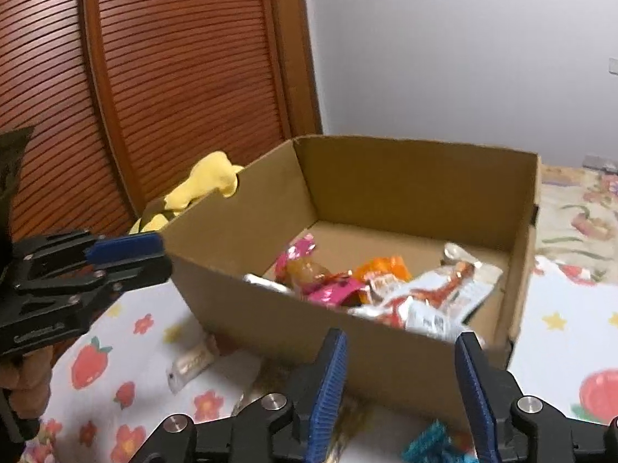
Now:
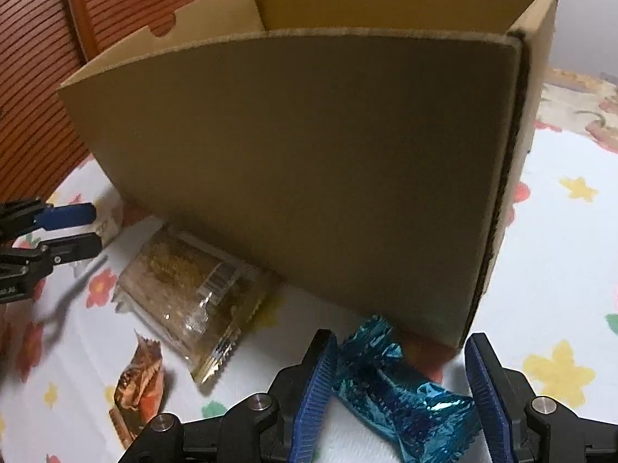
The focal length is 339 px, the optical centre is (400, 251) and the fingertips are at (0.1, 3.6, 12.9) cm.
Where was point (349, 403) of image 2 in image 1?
out of view
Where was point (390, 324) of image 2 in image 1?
[443, 425]
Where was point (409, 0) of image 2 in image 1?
[430, 180]
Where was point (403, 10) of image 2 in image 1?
[425, 187]
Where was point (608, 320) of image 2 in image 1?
[572, 408]
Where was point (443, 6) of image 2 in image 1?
[455, 187]
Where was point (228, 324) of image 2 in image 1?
[340, 434]
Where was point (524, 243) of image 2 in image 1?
[519, 367]
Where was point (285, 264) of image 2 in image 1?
[369, 390]
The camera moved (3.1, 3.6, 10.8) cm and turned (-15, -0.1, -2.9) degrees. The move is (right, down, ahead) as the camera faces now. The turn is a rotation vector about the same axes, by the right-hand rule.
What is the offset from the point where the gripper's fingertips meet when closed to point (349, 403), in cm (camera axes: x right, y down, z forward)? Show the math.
Match in image 1: out of view, so can't triangulate
Depth by eye ~ 12.0 cm
Right of the camera ~ -1.9 cm
Down from the camera ~ 5.8 cm
Offset = (right, down, depth) - fingertips = (-1.9, 5.8, 12.0) - (0.1, 3.6, 12.9) = (-2.0, 2.2, -0.9) cm
Between the fingers? no
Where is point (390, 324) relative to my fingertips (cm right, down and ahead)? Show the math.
Match in image 1: (443, 425)
Lens distortion: too large to triangulate
Depth by eye ~ 13.9 cm
Right of the camera = (x - centre x) * depth / focal length = (390 - 400) * 13.9 / 339 = -0.4 cm
Down from the camera = (y - centre y) * depth / focal length = (324 - 251) * 13.9 / 339 = 3.0 cm
Offset = (right, down, depth) - fingertips = (-0.4, 3.0, 13.9) - (0.1, 3.6, 12.9) = (-0.5, -0.6, 1.0) cm
Between the fingers? maybe
